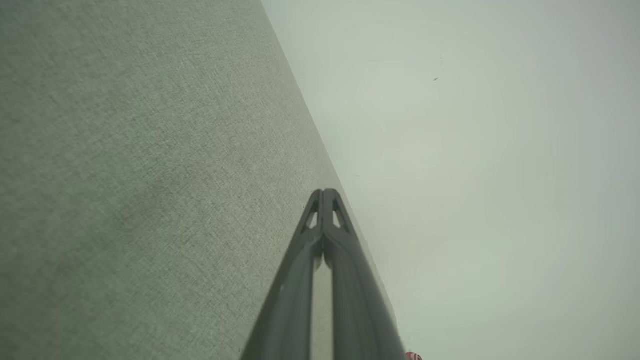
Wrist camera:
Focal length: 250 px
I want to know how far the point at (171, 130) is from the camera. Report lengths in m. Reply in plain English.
The point at (171, 130) sits 0.169 m from the camera.
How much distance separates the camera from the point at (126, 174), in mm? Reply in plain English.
In camera coordinates, the point at (126, 174) has a depth of 136 mm.
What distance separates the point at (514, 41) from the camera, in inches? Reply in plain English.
In camera coordinates, the point at (514, 41) has a depth of 17.2 in.
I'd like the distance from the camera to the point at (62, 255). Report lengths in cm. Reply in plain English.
Measured from the camera, the point at (62, 255) is 10.5 cm away.
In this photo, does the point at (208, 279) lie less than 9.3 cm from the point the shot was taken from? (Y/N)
N
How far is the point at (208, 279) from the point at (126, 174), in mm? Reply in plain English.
The point at (208, 279) and the point at (126, 174) sit about 86 mm from each other.
